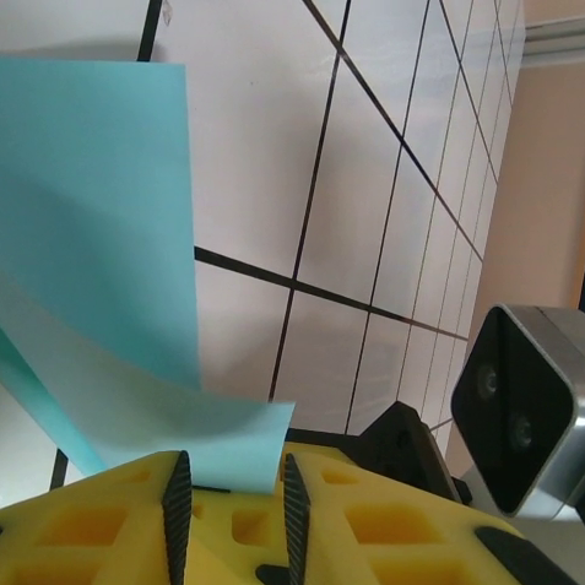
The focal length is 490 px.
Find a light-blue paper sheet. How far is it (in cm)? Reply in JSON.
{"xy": [25, 183], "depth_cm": 9.8}
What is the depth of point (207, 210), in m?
0.147
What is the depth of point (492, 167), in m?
0.562
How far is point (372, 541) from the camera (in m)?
0.072
